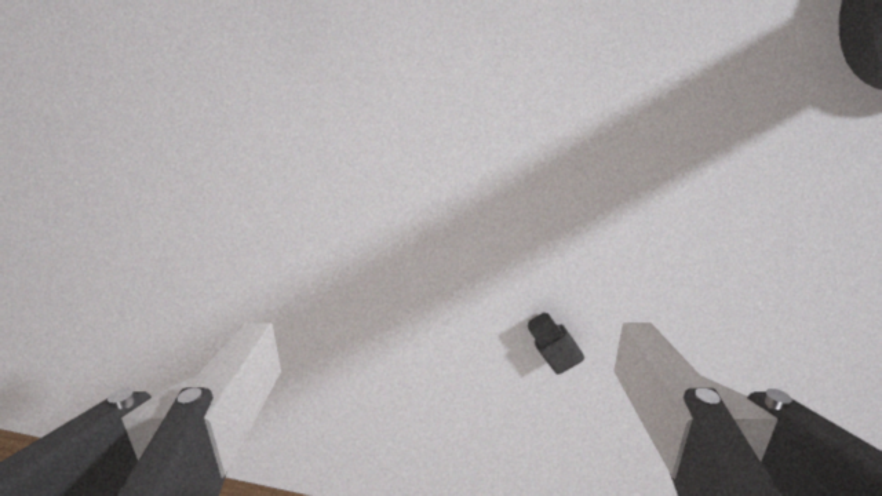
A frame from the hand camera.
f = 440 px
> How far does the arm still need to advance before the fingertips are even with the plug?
10.2 cm.
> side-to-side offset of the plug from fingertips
Right 6.3 cm.
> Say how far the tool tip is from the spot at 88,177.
20.6 cm.
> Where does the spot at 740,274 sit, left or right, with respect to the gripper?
Right.
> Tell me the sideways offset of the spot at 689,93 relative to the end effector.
Right 11.9 cm.
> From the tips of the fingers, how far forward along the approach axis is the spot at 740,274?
12.3 cm.
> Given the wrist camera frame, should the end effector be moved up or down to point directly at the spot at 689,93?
Up.
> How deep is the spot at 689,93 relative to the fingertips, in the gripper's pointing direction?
12.0 cm.
